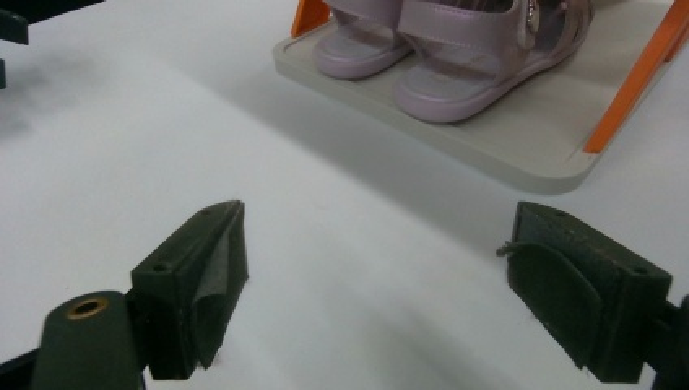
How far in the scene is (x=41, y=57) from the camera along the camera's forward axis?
1.146 feet

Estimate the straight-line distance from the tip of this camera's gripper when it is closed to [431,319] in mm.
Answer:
61

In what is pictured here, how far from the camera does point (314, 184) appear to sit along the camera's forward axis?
201mm

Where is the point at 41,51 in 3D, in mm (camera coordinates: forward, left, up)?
(358, 309, 149)

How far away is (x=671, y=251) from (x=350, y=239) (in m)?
0.142

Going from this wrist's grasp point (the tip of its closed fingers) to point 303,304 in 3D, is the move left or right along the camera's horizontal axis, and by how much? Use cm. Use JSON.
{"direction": "left", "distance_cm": 2.7}

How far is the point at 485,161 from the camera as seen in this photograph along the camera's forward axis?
0.190 meters

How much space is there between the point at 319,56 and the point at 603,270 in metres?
0.220

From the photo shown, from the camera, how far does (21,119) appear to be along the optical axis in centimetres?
28.0

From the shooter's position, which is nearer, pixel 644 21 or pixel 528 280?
pixel 528 280

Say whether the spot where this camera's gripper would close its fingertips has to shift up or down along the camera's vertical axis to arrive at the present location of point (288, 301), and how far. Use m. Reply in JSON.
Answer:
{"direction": "down", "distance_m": 0.039}

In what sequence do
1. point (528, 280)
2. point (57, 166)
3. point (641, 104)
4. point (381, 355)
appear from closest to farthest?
point (528, 280)
point (381, 355)
point (641, 104)
point (57, 166)

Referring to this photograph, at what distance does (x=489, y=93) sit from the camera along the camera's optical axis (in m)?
0.205

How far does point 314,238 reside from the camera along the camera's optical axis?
178 millimetres

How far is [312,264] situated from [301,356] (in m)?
0.042

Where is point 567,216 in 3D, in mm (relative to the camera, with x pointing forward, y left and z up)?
(84, -54, -5)

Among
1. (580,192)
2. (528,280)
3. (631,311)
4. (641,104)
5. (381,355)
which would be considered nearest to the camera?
(631,311)

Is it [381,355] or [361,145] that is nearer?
[381,355]

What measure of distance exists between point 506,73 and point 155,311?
20.6 cm

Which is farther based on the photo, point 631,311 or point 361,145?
point 361,145

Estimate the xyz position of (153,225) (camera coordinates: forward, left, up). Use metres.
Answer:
(0.194, 0.105, -0.016)

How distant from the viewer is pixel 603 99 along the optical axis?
210mm

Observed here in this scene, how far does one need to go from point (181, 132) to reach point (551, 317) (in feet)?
0.796

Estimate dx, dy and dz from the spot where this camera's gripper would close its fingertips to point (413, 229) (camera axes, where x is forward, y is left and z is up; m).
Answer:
(0.062, -0.026, -0.008)

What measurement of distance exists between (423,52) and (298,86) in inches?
3.78

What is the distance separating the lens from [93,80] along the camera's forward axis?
12.24 inches

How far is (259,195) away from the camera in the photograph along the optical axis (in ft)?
0.656
